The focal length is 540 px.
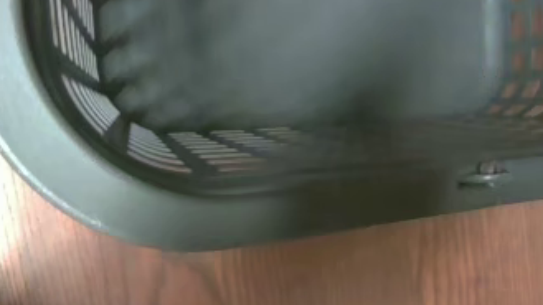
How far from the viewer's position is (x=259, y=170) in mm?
208

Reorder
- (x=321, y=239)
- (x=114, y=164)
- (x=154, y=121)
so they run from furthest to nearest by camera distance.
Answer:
(x=321, y=239)
(x=154, y=121)
(x=114, y=164)

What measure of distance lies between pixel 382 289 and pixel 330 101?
19.1 centimetres

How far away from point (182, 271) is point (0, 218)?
0.15m

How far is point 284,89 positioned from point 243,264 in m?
0.15

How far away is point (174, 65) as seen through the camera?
40.5 centimetres

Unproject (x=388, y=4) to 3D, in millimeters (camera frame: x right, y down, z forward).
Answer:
(102, -129, 468)

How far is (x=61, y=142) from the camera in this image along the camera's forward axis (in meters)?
0.16

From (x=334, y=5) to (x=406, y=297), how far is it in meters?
0.28

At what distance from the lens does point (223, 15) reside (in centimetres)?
41.9

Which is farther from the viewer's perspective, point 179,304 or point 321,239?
point 321,239

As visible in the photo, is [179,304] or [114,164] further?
[179,304]

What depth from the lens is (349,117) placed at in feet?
1.48

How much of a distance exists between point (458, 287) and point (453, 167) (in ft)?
1.23

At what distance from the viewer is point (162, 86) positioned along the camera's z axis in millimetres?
402

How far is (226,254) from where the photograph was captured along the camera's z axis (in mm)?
457

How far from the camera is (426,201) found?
202mm

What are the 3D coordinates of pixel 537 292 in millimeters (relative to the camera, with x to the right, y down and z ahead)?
(284, 150, 568)

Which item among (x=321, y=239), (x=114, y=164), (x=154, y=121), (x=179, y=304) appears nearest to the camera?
(x=114, y=164)

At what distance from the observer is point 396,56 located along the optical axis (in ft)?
1.54

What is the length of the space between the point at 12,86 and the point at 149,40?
0.821 feet

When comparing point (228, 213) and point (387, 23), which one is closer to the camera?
point (228, 213)

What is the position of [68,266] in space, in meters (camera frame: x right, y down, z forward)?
(-0.159, 0.090, 0.418)
